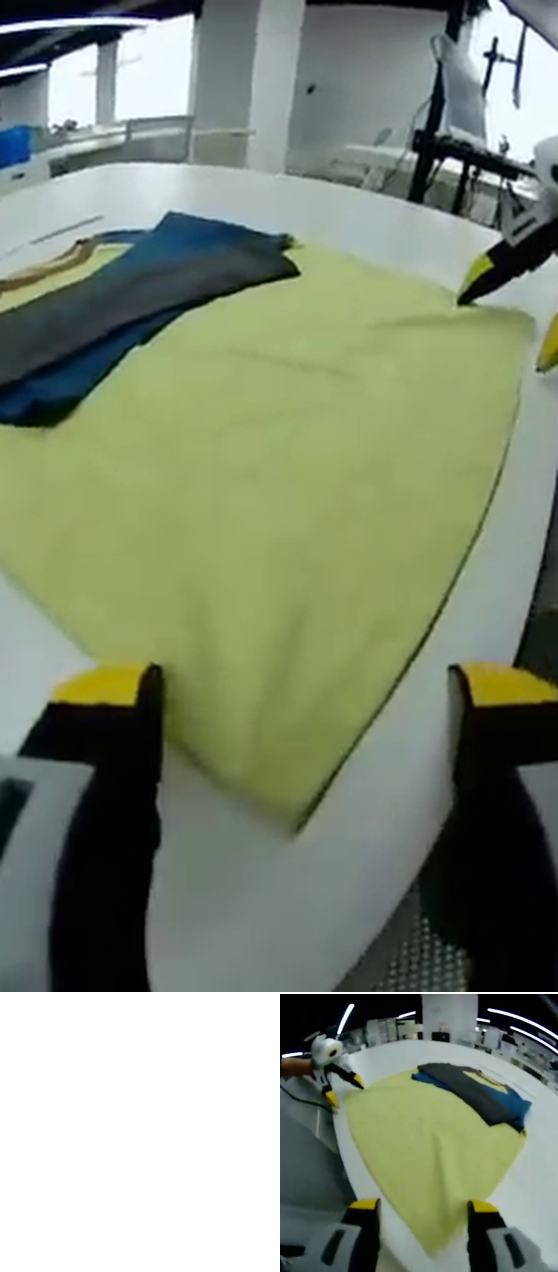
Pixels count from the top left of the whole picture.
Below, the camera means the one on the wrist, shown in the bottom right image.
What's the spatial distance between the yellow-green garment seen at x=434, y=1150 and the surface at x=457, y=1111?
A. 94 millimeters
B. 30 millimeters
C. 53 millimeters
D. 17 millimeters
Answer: A
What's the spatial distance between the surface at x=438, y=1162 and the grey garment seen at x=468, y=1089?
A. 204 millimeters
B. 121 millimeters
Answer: A
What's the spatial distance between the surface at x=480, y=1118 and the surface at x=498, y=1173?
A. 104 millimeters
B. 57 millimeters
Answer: A
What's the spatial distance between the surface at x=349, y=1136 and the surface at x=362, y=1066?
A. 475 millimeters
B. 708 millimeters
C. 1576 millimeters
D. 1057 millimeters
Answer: A
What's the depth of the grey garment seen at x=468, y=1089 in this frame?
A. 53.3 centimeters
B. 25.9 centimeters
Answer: B
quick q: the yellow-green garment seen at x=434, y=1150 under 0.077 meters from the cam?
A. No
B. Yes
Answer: A
